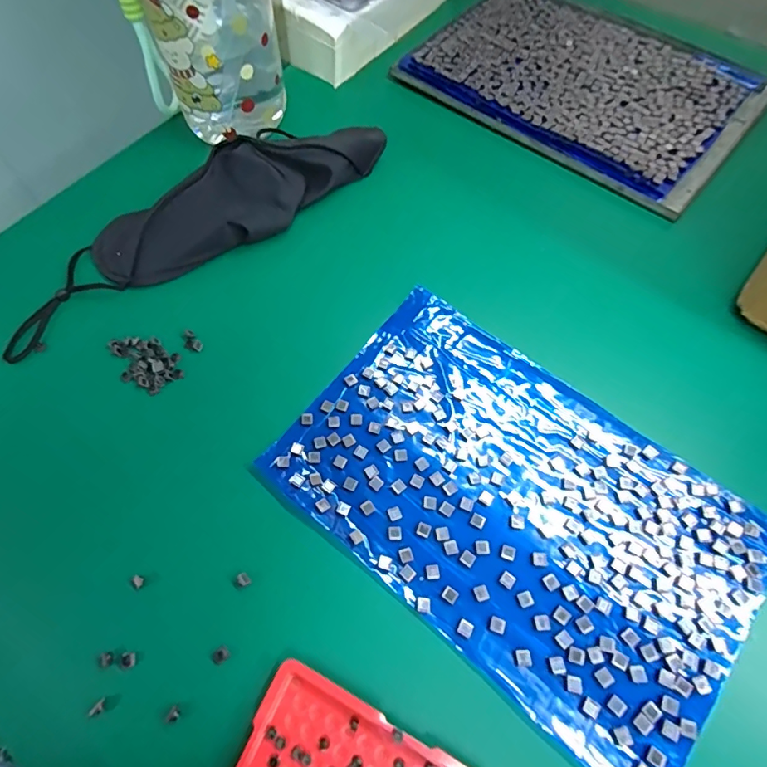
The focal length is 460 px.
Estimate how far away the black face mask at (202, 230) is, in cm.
31.2
